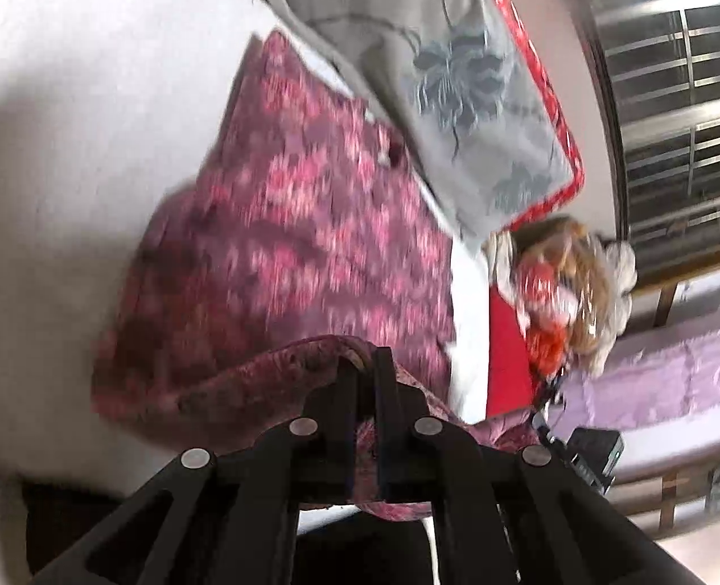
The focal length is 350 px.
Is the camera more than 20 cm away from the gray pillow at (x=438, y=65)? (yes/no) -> yes
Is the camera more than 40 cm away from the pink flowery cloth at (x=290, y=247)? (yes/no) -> no
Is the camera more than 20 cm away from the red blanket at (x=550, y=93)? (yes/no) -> yes
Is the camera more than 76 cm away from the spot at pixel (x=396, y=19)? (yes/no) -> no
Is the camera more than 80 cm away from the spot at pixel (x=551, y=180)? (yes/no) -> no
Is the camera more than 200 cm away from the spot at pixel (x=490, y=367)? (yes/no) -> no
